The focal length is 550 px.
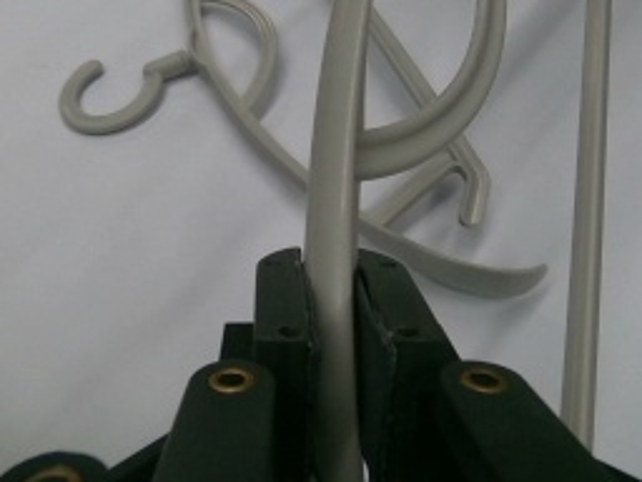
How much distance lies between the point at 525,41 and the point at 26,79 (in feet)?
0.986

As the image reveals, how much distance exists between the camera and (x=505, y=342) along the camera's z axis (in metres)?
0.224

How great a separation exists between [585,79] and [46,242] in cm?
29.1

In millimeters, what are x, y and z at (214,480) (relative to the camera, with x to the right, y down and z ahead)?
(-11, 24, 53)

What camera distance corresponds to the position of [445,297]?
0.775 ft

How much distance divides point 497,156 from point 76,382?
8.76 inches

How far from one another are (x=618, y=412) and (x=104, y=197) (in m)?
0.249

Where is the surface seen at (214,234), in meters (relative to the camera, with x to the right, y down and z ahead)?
(-0.052, -0.003, 0.261)

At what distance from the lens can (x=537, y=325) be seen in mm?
228

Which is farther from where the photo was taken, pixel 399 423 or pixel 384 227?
pixel 384 227

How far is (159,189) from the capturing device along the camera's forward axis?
0.278 m

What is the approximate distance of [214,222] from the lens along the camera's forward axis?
0.265 metres

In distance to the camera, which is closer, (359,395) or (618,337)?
(359,395)

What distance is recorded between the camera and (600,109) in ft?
0.943

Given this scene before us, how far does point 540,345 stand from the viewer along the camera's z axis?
22.3cm

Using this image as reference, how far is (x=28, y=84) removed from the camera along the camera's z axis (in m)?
0.330

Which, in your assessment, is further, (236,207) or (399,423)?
(236,207)
